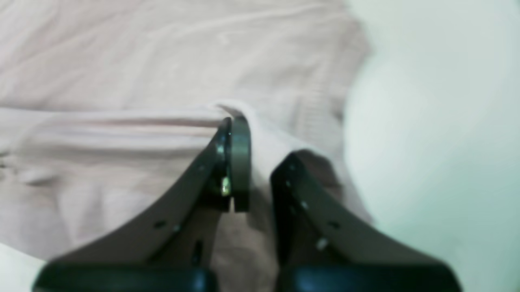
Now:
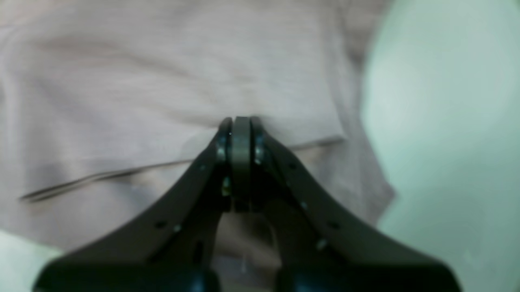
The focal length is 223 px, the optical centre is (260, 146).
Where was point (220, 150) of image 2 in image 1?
on the gripper
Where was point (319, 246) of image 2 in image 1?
on the gripper
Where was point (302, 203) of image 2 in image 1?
on the gripper
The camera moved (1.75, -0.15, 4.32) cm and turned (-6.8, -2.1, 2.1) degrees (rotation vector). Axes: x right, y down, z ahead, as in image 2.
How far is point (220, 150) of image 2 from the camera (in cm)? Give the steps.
Same point in image 1: it moves with the camera, so can't triangulate
Depth ≈ 9.3 cm
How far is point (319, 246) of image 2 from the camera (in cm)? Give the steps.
Same point in image 1: it moves with the camera, so can't triangulate
Depth ≈ 5.6 cm
